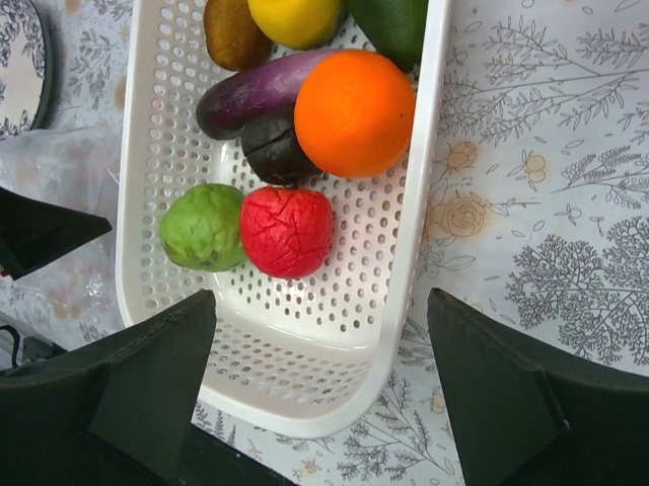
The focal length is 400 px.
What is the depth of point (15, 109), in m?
0.580
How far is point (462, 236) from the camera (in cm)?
25.9
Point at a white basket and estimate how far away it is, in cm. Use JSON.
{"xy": [300, 363], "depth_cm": 29.5}
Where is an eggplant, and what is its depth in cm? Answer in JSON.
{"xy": [260, 90], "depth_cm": 28.7}
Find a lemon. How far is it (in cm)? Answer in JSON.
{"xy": [298, 24], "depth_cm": 26.5}
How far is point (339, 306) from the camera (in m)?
0.303
